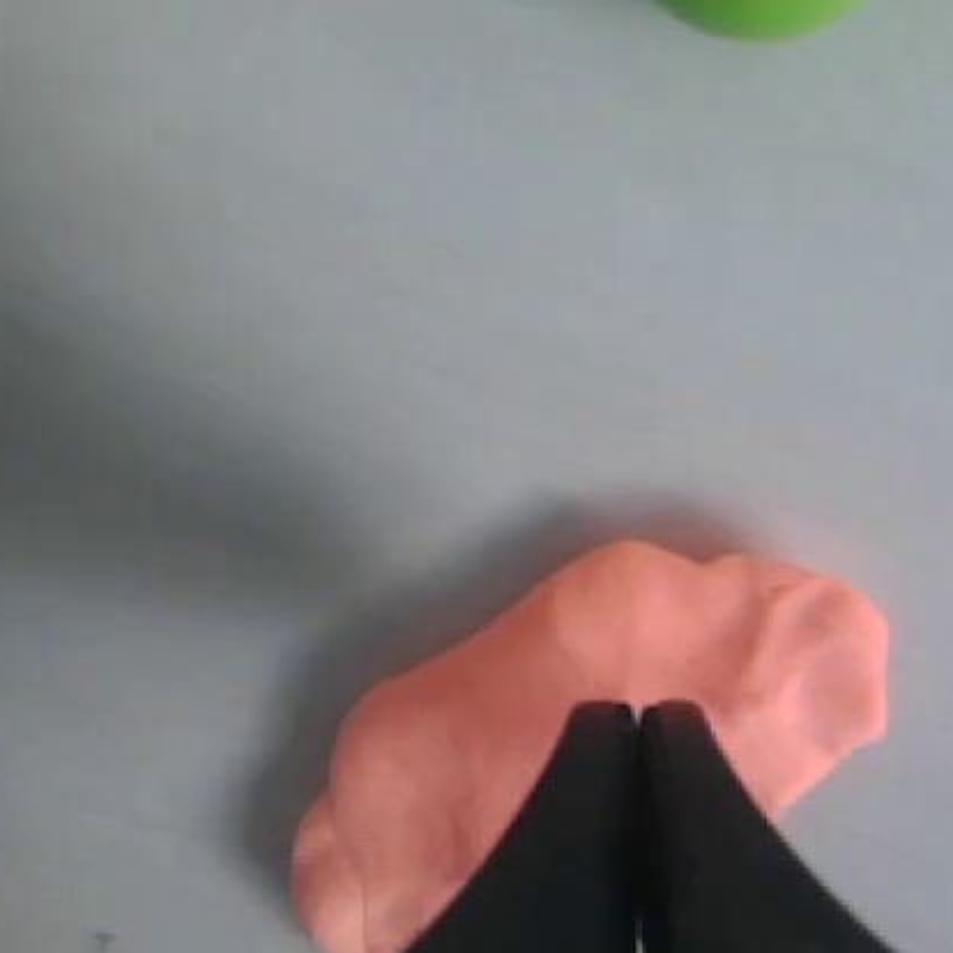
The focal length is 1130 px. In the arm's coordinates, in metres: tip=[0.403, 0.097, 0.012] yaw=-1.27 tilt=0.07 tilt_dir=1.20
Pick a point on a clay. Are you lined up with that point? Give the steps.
Clay: at (772, 643)
Spot straight below the gripper: (647, 694)
Offset right in the image: about 0.015 m
Offset up in the image: about 0.008 m
Image right, in the arm's axes = (cos(yaw), sin(yaw)) = (cos(-1.27), sin(-1.27)) = (0.296, -0.955)
Image up, in the arm's axes = (-sin(yaw), cos(yaw)) = (0.955, 0.296)
Move = offset right * image right + offset up * image up = 0.015 * (0.296, -0.955) + 0.008 * (0.955, 0.296) = (0.012, -0.012) m
New position = tip + move = (0.403, 0.097) + (0.012, -0.012) = (0.415, 0.085) m
Length of the move = sqrt(0.012^2 + (-0.012)^2) = 0.017 m
Lined up (within 0.02 m)? 0.017 < 0.02, so yes
